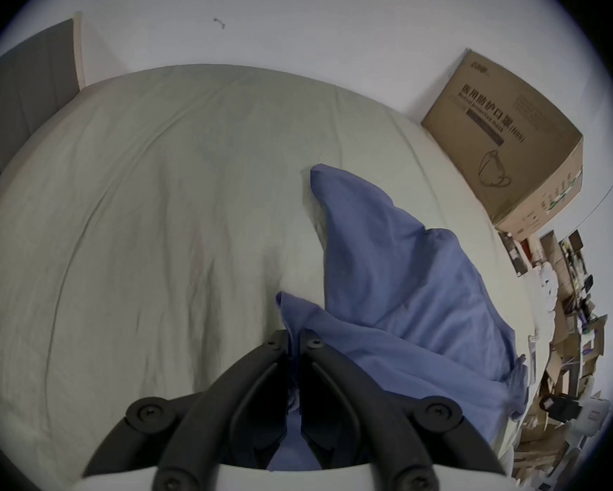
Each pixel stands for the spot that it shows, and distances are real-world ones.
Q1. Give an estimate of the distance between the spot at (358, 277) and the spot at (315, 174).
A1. About 133 mm.

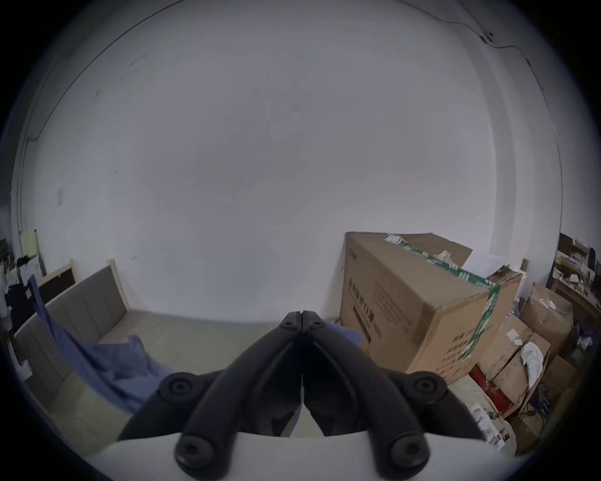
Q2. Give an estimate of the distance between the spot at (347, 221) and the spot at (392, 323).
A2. About 522 mm.

